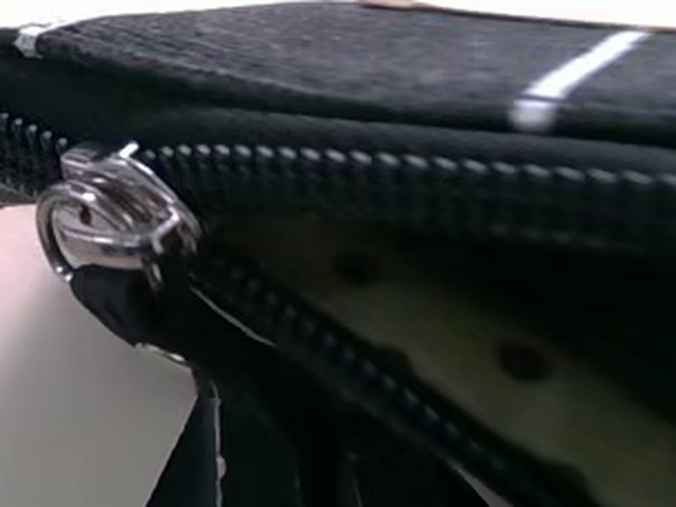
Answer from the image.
**Question:** how far is the silver zipper slider near (107, 225) from the point at (192, 445) in real life
**Answer:** 1.9 centimeters

**Question:** camera to the point at (530, 463) distance pls
A. 2.8 centimeters B. 5.9 centimeters
**Answer:** B

**Question:** camera to the point at (163, 227) distance pls
A. 12.5 centimeters B. 6.2 centimeters
**Answer:** B

**Question:** From the viewpoint of this shot, is the point at (234, 221) under 10 centimeters away?
A. Yes B. No
**Answer:** A

**Question:** From the camera, how far is the silver zipper slider near (107, 225)?
A. 3.8 centimeters B. 6.3 centimeters C. 10.4 centimeters
**Answer:** B

**Question:** depth of the point at (116, 130)
A. 6.7 centimeters B. 1.7 centimeters C. 4.2 centimeters D. 2.6 centimeters
**Answer:** A

